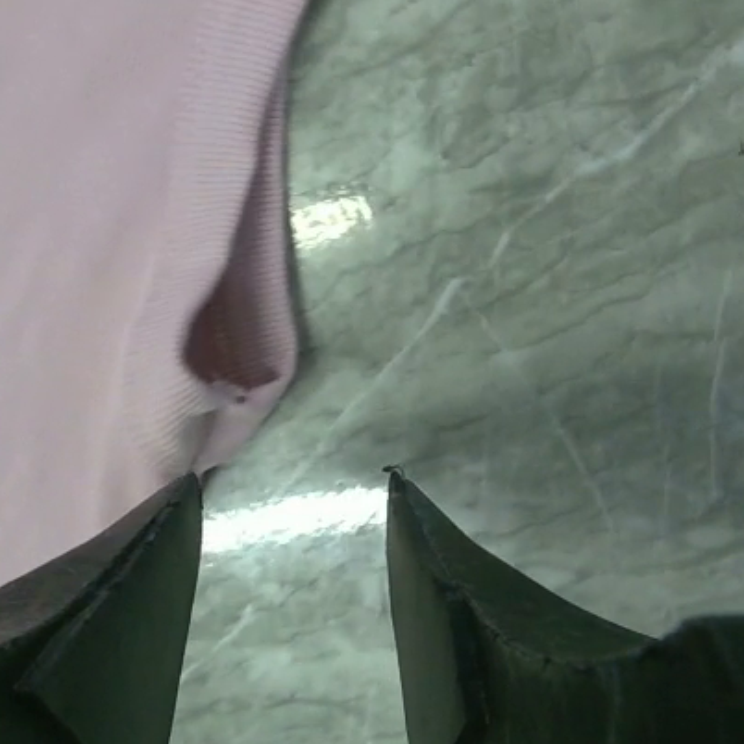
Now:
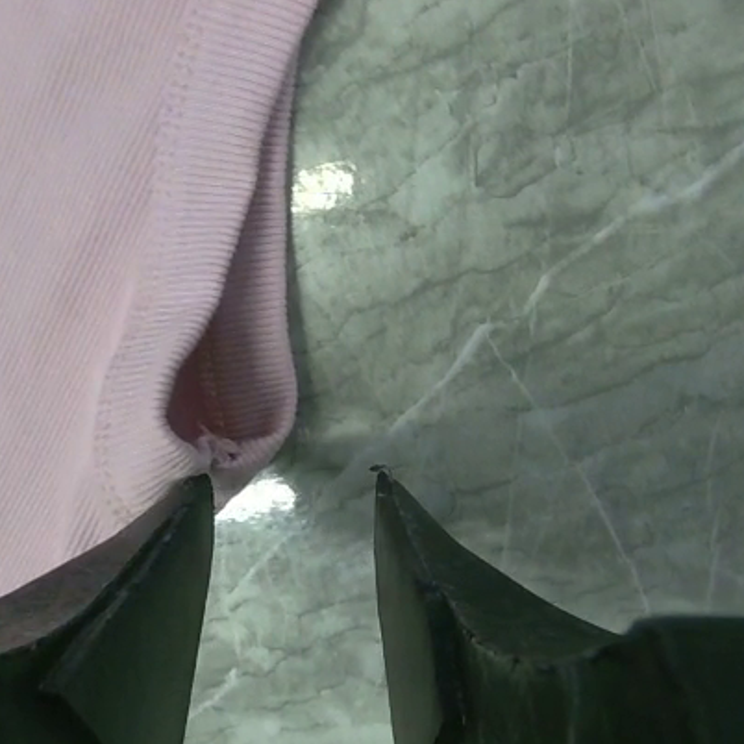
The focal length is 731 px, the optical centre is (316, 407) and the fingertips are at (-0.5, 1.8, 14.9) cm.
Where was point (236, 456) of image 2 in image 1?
[244, 399]
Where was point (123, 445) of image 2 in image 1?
[147, 387]
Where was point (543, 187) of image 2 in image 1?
[499, 157]
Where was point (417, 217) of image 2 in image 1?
[394, 188]
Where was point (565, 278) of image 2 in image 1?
[522, 234]
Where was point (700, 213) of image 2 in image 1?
[633, 172]
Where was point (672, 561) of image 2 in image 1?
[630, 482]
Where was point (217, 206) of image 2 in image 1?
[224, 185]
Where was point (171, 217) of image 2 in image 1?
[185, 197]
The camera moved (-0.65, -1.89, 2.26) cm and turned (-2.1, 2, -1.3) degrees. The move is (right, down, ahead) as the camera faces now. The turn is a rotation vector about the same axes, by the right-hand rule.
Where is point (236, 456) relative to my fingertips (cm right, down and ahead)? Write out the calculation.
Match in image 1: (244, 399)
Lens distortion: small
Corrected for the turn = (244, 399) rotated by (2.1, -2, 1.3) degrees = (219, 370)
Disparity in y = 370 - 456 = -86 px
Pixels from centre = 370 - 407 = -37 px
Depth = (focal length · move down - pixels from centre · move ahead) / disparity = (731 · (-1.89) - (-37) · 2.26) / (-86) = (-1381.59 - (-83.62)) / (-86) = -1297.97 / (-86) = 15.1 cm
Right of the camera = (x - centre x) · depth / focal length = (236 - 316) · 15.1 / 731 = -1.7 cm
Down from the camera = (y - centre y) · depth / focal length = (456 - 407) · 15.1 / 731 = 1.0 cm
Offset = (right, down, depth) - fingertips = (-1.7, 1.0, 15.1) - (-0.5, 1.8, 14.9) = (-1.2, -0.8, 0.2) cm
Between the fingers? maybe
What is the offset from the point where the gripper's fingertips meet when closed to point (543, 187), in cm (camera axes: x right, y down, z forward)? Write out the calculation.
Match in image 1: (499, 157)
Lens distortion: small
Corrected for the turn = (499, 157) rotated by (2.1, -2, 1.3) degrees = (480, 133)
Disparity in x = 480 - 543 = -63 px
Pixels from centre = 480 - 316 = 164 px
Depth = (focal length · move right - pixels from centre · move ahead) / disparity = (731 · (-0.65) - 164 · 2.26) / (-63) = (-475.15 - 370.64) / (-63) = -845.79 / (-63) = 13.4 cm
Right of the camera = (x - centre x) · depth / focal length = (543 - 316) · 13.4 / 731 = 4.2 cm
Down from the camera = (y - centre y) · depth / focal length = (187 - 407) · 13.4 / 731 = -4.0 cm
Offset = (right, down, depth) - fingertips = (4.2, -4.0, 13.4) - (-0.5, 1.8, 14.9) = (4.7, -5.8, -1.5) cm
Between the fingers? no
